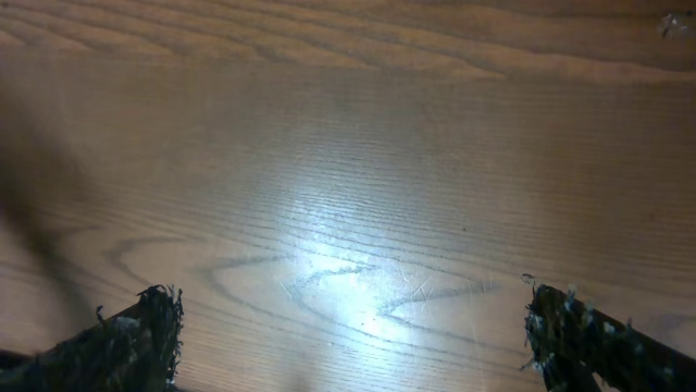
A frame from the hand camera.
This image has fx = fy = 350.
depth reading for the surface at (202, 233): 14.3 inches
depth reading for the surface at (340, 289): 13.8 inches
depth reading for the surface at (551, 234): 11.9 inches
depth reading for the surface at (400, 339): 13.9 inches
